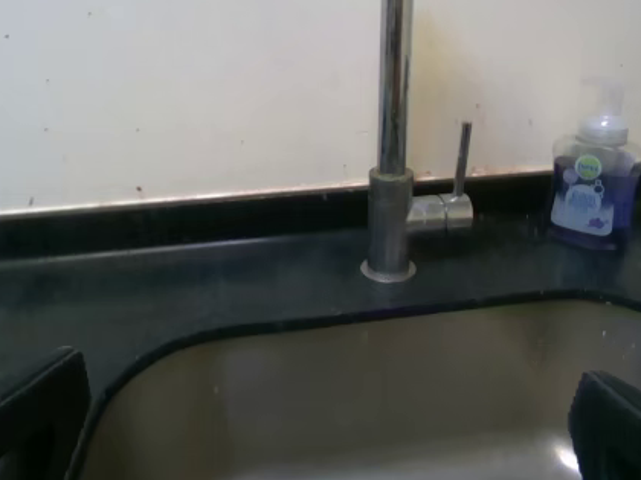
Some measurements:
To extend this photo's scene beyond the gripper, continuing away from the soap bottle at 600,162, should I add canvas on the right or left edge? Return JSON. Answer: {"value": "left"}
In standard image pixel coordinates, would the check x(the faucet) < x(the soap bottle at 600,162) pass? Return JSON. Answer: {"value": "yes"}
